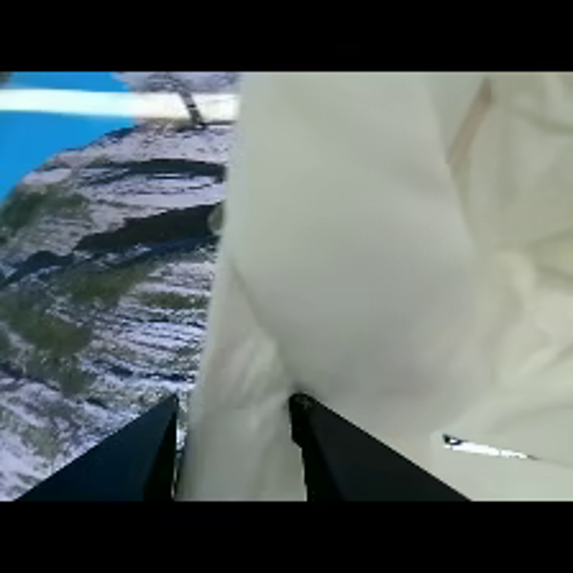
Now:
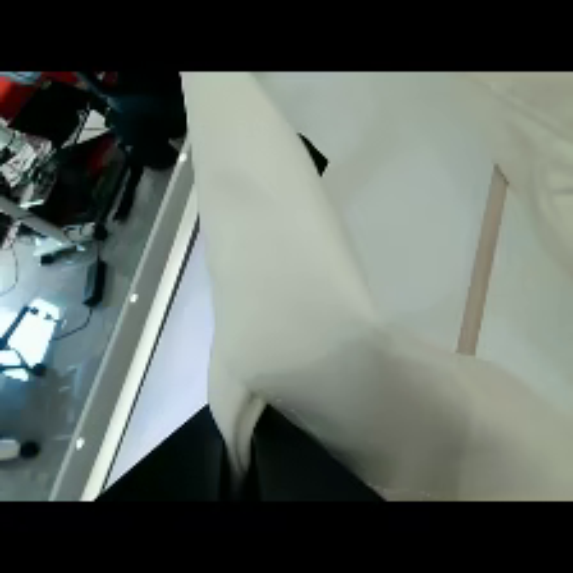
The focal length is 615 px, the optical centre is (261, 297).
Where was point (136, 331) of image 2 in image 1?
out of view
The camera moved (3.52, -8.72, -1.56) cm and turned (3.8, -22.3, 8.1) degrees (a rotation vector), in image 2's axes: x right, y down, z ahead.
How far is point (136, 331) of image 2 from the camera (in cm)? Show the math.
Same point in image 1: out of view, so can't triangulate
Depth ~ 56.9 cm
